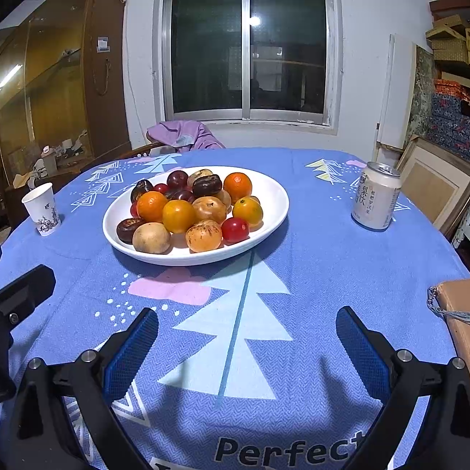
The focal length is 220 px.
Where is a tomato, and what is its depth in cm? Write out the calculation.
Position in the image: (179, 216)
Edge pixels: (179, 200), (179, 233)
Size in the image = 233 - 200 = 33 px
Physical size ≈ 3.6 cm
Distance = focal length · physical size / size in the image = 220 · 3.6 / 33 = 24.0 cm
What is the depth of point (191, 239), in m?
0.221
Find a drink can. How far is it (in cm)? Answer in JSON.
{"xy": [380, 183], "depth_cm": 25.2}
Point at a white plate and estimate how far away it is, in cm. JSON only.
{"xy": [273, 196], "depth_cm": 31.6}
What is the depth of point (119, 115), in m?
1.077
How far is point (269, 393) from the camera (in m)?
0.135
